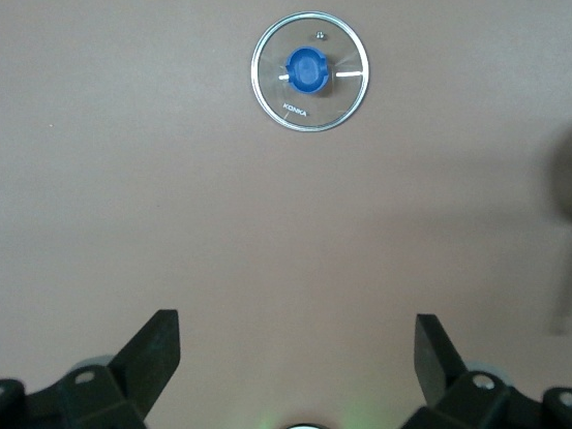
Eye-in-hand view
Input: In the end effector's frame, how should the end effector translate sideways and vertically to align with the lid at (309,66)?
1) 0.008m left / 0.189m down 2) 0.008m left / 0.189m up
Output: 2)
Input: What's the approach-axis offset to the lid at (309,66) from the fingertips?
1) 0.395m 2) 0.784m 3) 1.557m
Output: 1)
